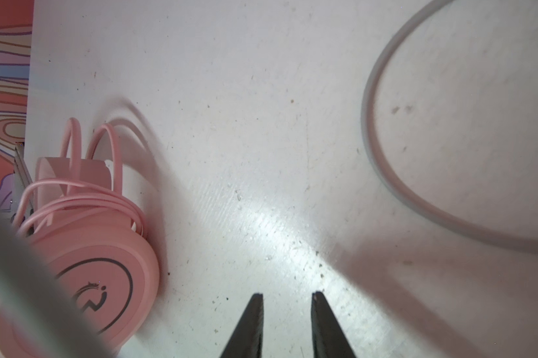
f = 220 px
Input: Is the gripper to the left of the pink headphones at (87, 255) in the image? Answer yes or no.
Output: No
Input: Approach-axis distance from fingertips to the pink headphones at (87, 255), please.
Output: 5.7 cm
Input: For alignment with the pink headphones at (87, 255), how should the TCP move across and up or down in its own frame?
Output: Left by 14.0 cm, down by 2.8 cm
